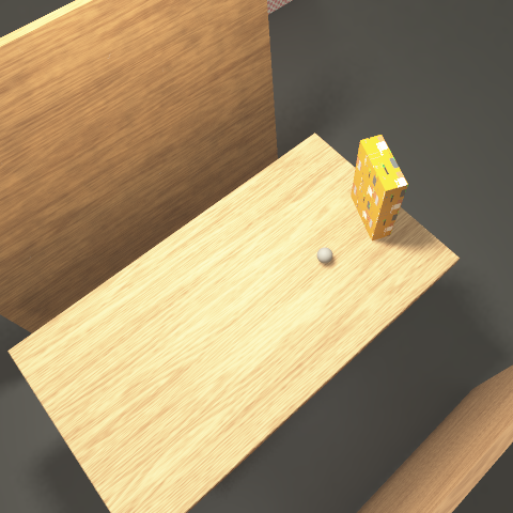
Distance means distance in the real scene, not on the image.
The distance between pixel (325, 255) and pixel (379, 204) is 18.5 cm.
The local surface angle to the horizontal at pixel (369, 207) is 90°.
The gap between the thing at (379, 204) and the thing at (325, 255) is 11.1 cm.
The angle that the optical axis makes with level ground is 63°.
